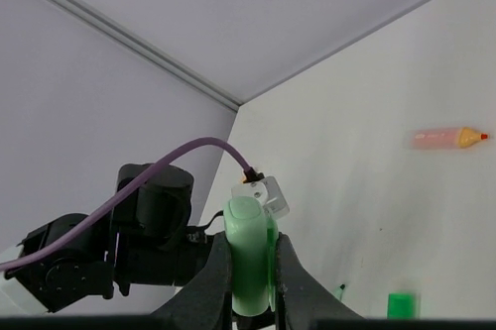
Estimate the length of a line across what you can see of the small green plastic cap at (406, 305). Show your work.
Physical span ≈ 2.7 cm
Edges: (388, 305), (417, 305)
Span in the image = 417 − 388 = 29 px
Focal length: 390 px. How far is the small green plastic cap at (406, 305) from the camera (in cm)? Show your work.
Depth = focal length × physical span / span in the image = 390 × 2.7 / 29 = 36.3 cm
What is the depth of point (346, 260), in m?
0.485
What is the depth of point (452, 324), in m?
0.034
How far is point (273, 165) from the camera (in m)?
0.740
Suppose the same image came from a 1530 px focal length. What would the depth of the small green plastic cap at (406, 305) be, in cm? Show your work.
Depth = focal length × physical span / span in the image = 1530 × 2.7 / 29 = 142.4 cm
